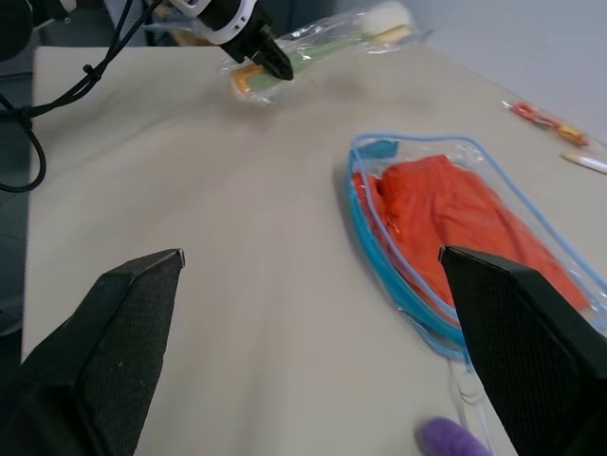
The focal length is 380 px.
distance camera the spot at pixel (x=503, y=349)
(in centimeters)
about 7.2 centimeters
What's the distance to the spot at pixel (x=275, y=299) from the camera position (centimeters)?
about 29.0 centimeters
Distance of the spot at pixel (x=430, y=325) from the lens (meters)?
about 0.280 meters
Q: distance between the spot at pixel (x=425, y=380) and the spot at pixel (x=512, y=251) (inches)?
about 6.2 inches
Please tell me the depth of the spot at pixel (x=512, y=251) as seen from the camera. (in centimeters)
about 33.9 centimeters
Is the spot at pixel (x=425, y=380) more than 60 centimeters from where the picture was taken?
no
